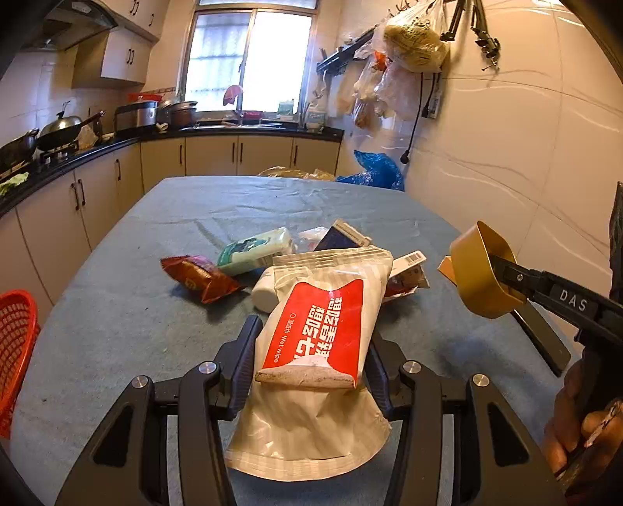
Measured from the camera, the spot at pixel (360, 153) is 1069 mm away.
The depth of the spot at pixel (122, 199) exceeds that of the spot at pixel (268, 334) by 999 mm.
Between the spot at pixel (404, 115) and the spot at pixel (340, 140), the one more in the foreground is the spot at pixel (404, 115).
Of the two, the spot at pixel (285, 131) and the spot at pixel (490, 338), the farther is the spot at pixel (285, 131).
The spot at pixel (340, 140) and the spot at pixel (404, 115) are 851 mm apart.
